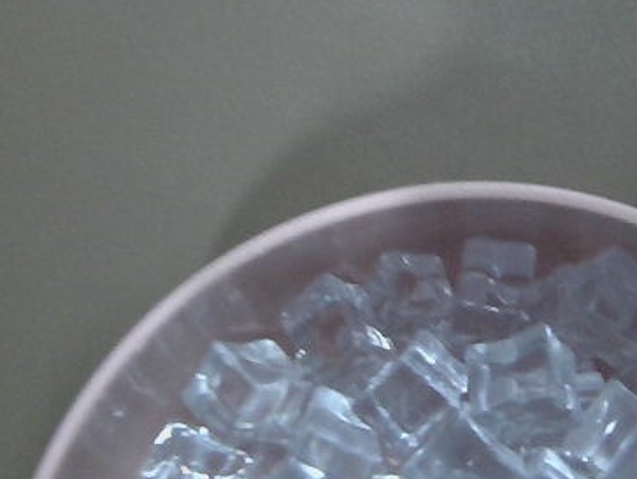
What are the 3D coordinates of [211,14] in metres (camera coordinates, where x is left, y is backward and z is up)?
(0.036, -0.277, 0.076)

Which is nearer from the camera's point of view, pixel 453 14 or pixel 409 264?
pixel 409 264

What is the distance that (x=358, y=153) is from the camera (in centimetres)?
27.2

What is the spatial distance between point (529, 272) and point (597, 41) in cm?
9.7

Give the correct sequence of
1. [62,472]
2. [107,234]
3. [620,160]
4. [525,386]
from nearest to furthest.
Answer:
[62,472] < [525,386] < [620,160] < [107,234]

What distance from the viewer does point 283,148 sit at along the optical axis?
10.83 inches

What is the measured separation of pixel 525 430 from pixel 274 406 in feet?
0.220

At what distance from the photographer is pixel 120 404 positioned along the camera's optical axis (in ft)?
0.639

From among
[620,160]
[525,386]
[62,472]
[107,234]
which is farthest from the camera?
[107,234]

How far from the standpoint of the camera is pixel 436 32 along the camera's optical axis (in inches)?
10.56

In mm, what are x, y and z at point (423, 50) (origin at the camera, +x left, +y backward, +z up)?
(-35, -269, 64)

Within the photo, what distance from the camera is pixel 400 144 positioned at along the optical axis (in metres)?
0.271

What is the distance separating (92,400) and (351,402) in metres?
0.073

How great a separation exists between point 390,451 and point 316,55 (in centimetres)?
13.1

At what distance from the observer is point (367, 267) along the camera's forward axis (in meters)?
0.226

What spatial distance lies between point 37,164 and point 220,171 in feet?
0.201

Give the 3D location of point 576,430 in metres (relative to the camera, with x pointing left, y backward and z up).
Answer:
(-0.066, -0.208, -0.049)

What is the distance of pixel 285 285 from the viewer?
0.708 feet

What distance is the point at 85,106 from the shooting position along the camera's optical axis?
28.3 cm

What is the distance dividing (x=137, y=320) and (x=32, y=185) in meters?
0.058

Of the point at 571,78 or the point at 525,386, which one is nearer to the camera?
the point at 525,386

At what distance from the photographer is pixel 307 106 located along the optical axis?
274mm
